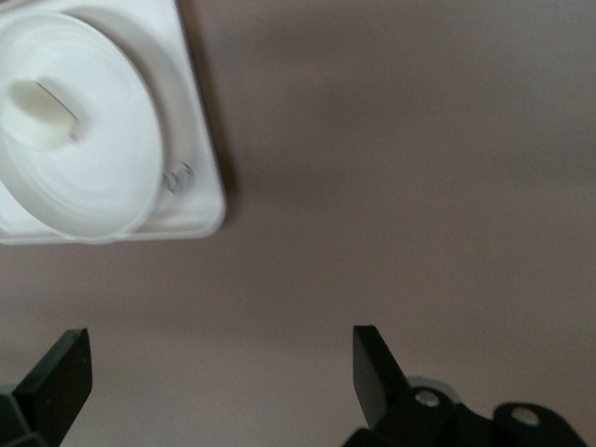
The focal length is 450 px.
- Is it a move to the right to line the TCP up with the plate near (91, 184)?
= no
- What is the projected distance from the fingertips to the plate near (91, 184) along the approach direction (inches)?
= 10.3
